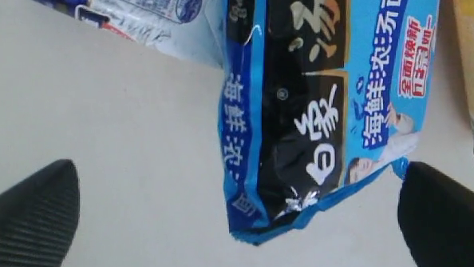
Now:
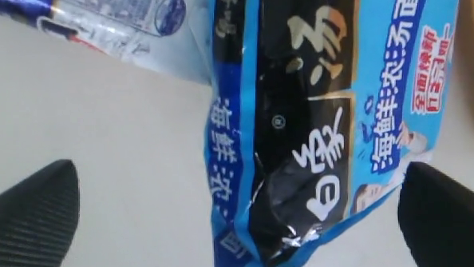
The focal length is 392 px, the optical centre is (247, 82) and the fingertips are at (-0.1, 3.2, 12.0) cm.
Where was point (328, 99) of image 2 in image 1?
[324, 76]
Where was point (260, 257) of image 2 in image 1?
[267, 214]
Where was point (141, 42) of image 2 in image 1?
[164, 29]
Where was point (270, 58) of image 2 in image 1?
[275, 38]
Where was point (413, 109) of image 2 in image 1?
[400, 93]
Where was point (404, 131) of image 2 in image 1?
[392, 112]
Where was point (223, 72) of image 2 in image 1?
[236, 51]
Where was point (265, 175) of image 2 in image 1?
[271, 140]
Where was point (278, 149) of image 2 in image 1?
[282, 118]
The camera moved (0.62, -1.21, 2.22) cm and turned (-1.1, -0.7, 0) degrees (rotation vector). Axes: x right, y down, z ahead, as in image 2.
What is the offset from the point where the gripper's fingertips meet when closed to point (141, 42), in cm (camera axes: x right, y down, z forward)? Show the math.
Match in image 1: (164, 29)
Lens distortion: small
With the camera's turn undone = (164, 29) rotated by (1.1, 0.7, 0) degrees = (169, 21)
Parallax in x = 169 - 141 = 28 px
Pixels from centre = 169 - 247 = -78 px
Depth = (focal length * move right - pixels from centre * move ahead) / parallax = (392 * 0.62 - (-78) * 2.22) / 28 = (243.04 - (-173.16)) / 28 = 416.2 / 28 = 14.9 cm
Right of the camera = (x - centre x) * depth / focal length = (141 - 247) * 14.9 / 392 = -4.0 cm
Down from the camera = (y - centre y) * depth / focal length = (42 - 82) * 14.9 / 392 = -1.5 cm
Offset = (right, down, depth) - fingertips = (-4.0, -1.5, 14.9) - (-0.1, 3.2, 12.0) = (-3.9, -4.7, 2.9) cm
Would the fingertips close on that exact spot? no
